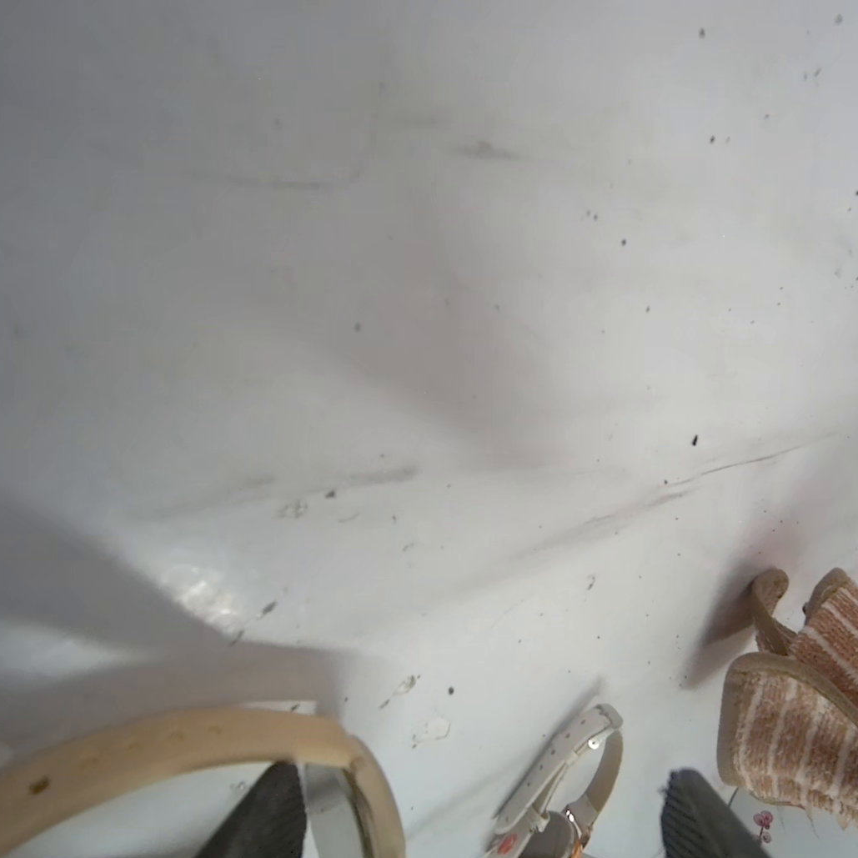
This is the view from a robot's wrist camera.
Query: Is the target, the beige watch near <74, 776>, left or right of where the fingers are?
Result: left
